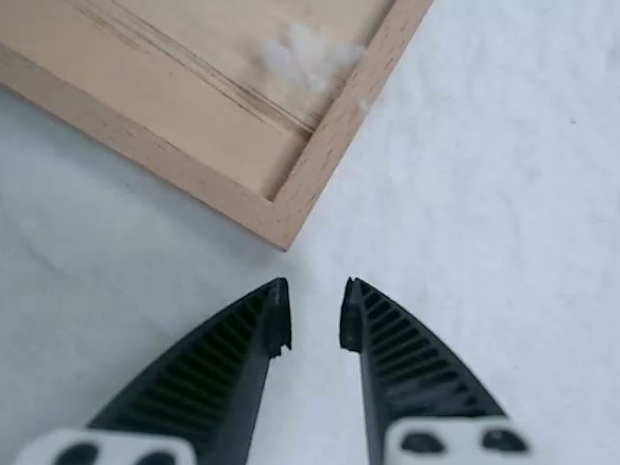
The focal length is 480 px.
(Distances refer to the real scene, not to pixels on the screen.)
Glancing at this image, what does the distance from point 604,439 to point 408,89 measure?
0.133 metres

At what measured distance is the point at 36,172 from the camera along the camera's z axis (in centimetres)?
12.8

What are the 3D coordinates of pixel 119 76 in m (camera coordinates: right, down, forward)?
(-0.051, -0.042, 0.130)

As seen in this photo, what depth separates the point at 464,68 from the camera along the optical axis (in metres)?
0.153

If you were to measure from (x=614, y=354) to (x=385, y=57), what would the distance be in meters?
0.125

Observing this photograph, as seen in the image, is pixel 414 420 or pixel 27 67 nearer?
pixel 414 420

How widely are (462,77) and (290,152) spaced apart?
0.062m

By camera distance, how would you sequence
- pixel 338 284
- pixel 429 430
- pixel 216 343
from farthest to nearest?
pixel 338 284 > pixel 216 343 > pixel 429 430

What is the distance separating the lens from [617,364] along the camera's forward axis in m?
0.161

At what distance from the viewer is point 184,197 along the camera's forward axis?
0.135m

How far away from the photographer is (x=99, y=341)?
13.0 centimetres

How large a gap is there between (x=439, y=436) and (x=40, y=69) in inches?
4.74

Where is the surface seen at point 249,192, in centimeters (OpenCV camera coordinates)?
(-1.6, -1.1, 12.7)

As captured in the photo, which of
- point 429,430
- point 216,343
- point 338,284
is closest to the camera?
point 429,430

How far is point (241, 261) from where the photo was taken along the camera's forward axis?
0.138 metres

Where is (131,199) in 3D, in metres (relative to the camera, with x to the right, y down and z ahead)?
(-0.049, -0.009, 0.132)

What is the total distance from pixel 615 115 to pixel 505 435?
137mm

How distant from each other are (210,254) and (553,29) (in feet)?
0.446

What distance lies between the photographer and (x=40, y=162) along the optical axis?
0.129m

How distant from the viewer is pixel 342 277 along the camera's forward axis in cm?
14.4

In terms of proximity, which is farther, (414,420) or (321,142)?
(321,142)

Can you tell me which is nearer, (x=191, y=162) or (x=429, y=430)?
(x=429, y=430)

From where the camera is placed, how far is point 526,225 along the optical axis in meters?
0.155
